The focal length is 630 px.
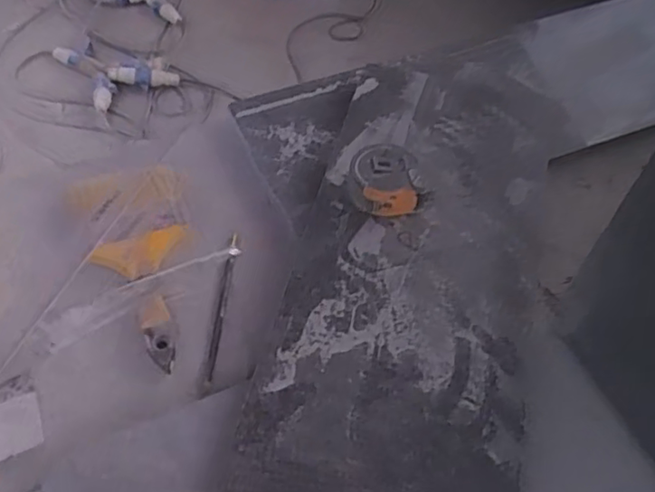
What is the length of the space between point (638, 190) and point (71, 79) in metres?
1.914

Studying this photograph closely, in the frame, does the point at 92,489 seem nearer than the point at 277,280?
Yes

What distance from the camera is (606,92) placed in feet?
2.433

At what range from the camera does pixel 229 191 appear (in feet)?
2.282

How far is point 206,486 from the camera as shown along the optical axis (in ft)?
1.530

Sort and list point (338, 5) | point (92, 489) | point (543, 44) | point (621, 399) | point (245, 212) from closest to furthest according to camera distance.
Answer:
1. point (92, 489)
2. point (621, 399)
3. point (245, 212)
4. point (543, 44)
5. point (338, 5)

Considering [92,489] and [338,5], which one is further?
[338,5]

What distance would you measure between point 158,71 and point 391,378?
1.688 m

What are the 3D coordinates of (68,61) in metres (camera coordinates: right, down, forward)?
(-0.855, -0.611, 2.064)

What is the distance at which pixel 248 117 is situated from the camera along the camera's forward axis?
0.727 m

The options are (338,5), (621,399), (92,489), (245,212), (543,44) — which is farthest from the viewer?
(338,5)

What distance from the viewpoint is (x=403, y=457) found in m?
0.476

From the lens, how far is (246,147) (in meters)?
0.699

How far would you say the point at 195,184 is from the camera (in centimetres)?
70.9

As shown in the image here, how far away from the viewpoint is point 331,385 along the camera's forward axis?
51.0 centimetres

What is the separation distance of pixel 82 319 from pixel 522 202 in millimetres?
436

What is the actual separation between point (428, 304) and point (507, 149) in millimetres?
216

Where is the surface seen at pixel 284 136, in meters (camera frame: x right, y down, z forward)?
(-0.049, -0.124, 0.708)

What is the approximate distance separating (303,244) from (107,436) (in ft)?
0.793

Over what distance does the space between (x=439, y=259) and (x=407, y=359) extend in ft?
0.359

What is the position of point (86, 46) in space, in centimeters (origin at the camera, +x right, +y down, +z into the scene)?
(-82.8, -68.5, 214.8)

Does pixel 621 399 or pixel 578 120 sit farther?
pixel 578 120

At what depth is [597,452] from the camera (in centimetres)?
53.7
